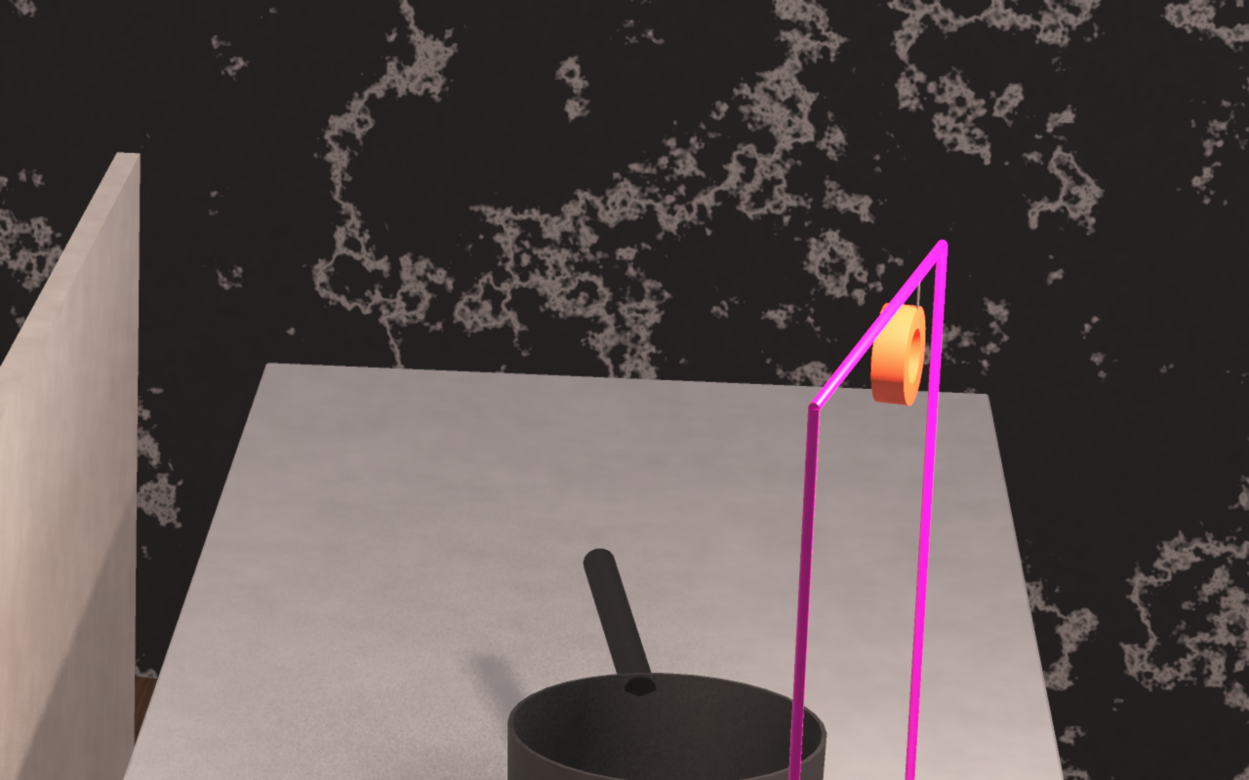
Operator: Which is more close to camera, the spot at pixel (699, 703) or the spot at pixel (1043, 369)?
Robot: the spot at pixel (699, 703)
Operator: Guess how far the spot at pixel (691, 677) is from the lens. Answer in meters.
Robot: 2.99 metres
Operator: Which of the two, the spot at pixel (666, 772) or the spot at pixel (245, 592), is further from the camera?
Robot: the spot at pixel (245, 592)
Operator: Can you tell how far the spot at pixel (635, 612) is from the camera? Answer in meters.
Robot: 3.46 metres
Operator: Based on this photo, what's the distance between the spot at pixel (699, 703) and the spot at pixel (245, 592)? Answer in meters.
Robot: 0.58 metres
Operator: Can you tell how far the spot at pixel (542, 720) is from the camera? Answer in meters.
Robot: 2.95 metres
Operator: Quick check: how far is the spot at pixel (1043, 369) from the spot at pixel (542, 720)? Answer in meters.
Robot: 2.58 metres
